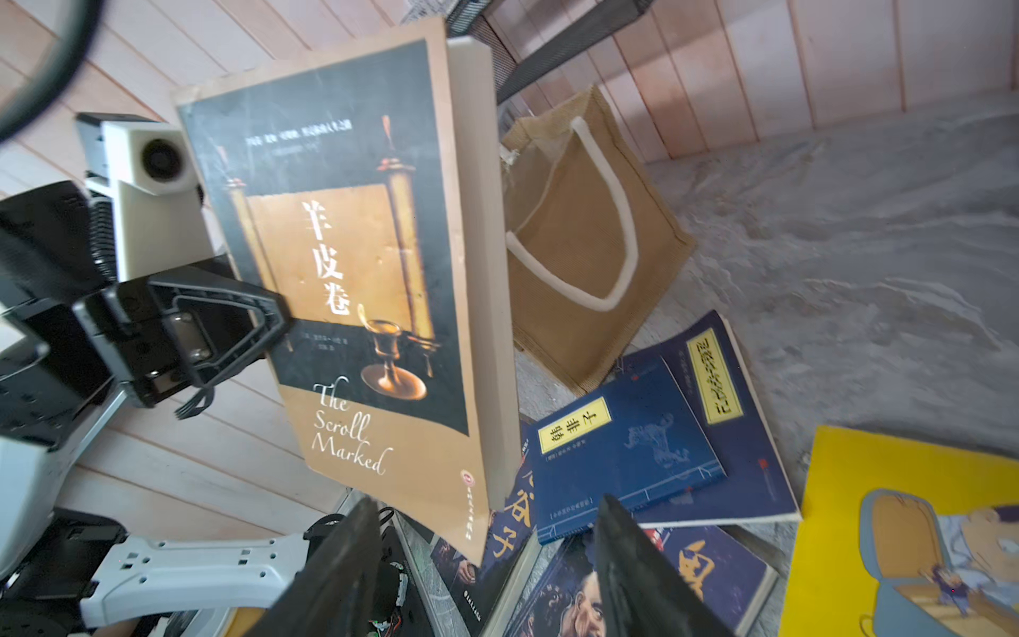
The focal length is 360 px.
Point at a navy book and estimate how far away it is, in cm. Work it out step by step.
Pixel: (624, 443)
Endpoints: (534, 476), (694, 416)
Span in pixels = sqrt((694 - 534)**2 + (476 - 416)**2) = 171 px
True span ~ 18.5 cm
Distance from the camera = focal length * true span / span in pixels = 360 * 18.5 / 171 = 38.9 cm
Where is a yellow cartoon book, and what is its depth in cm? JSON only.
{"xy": [907, 540], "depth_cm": 22.3}
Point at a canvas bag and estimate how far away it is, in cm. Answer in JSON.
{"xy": [599, 246], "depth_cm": 41.4}
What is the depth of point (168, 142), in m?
0.180
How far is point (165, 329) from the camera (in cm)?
19.6
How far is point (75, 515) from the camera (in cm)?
36.7
